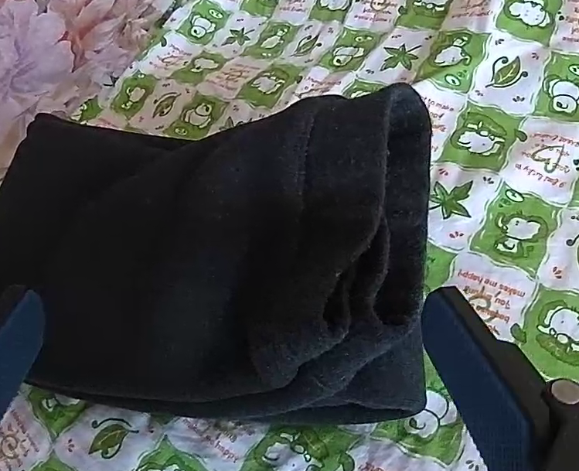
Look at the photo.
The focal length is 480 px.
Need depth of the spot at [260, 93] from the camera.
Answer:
Somewhere near 32.3 centimeters.
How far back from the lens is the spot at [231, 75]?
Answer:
That's 34.8 centimeters.
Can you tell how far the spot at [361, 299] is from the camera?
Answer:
Depth: 14.2 centimeters.
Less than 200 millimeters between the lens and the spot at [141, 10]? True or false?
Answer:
false
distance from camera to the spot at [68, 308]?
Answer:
Roughly 18.3 centimeters.
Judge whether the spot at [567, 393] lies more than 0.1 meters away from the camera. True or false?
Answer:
false
